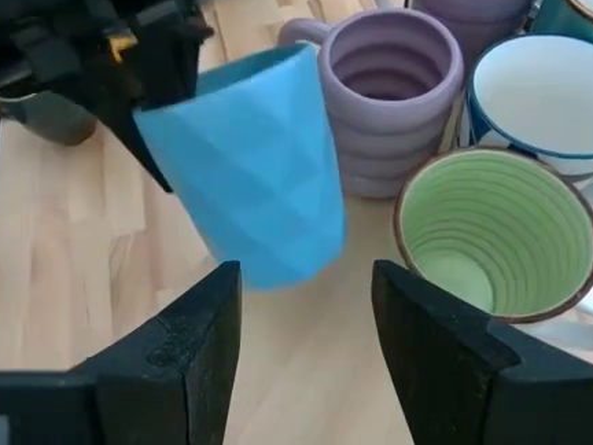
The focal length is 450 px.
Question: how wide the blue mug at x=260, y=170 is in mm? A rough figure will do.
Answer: 77 millimetres

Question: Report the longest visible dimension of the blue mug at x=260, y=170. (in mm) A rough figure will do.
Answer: 124 millimetres

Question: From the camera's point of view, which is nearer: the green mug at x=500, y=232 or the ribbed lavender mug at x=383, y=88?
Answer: the green mug

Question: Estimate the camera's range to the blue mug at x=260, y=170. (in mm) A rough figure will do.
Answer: 192 millimetres

